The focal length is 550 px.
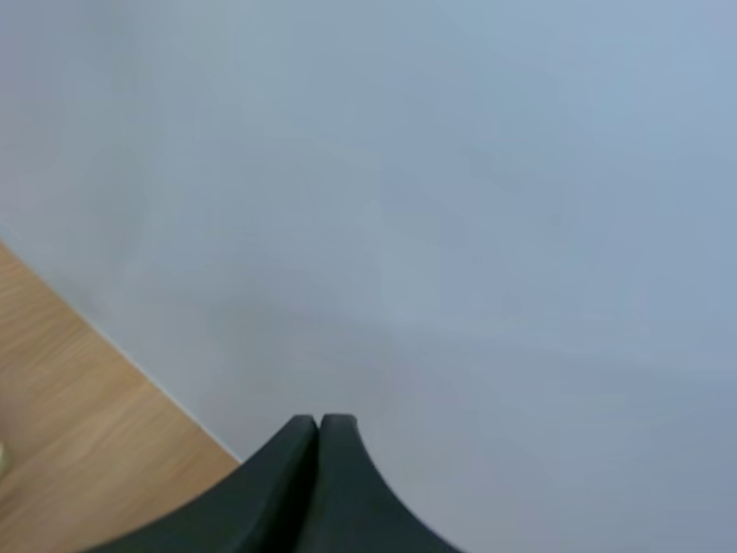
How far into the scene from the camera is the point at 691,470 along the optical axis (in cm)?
29.0

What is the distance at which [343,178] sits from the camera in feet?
1.060

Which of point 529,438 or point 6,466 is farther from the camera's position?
point 6,466

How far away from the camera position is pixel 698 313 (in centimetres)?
25.7

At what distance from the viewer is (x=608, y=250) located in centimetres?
26.6

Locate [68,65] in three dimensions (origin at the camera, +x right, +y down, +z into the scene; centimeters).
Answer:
(-21.6, -15.2, 39.7)

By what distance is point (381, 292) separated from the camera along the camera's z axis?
34.4 cm

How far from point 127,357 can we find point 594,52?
46.5 centimetres

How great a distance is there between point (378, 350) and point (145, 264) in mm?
215

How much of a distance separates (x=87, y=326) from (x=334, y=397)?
269 mm

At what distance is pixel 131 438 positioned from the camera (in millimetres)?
465

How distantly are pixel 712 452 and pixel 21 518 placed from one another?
45.4 centimetres

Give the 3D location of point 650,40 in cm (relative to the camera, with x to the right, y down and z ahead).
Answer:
(11.8, -9.9, 22.3)

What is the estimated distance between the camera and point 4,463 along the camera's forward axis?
41.0cm

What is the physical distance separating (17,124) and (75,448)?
27.0cm

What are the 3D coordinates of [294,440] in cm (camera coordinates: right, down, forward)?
(-1.4, 3.0, 10.0)

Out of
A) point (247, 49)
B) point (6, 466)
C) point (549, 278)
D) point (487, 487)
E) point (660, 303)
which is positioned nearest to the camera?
point (660, 303)

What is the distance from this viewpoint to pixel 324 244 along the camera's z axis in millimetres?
350

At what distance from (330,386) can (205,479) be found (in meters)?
0.163

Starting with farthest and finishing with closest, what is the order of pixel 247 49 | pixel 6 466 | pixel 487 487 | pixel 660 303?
pixel 6 466, pixel 487 487, pixel 247 49, pixel 660 303

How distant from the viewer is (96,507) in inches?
16.43

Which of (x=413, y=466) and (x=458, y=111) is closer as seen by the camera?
(x=458, y=111)

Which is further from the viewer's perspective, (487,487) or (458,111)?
(487,487)
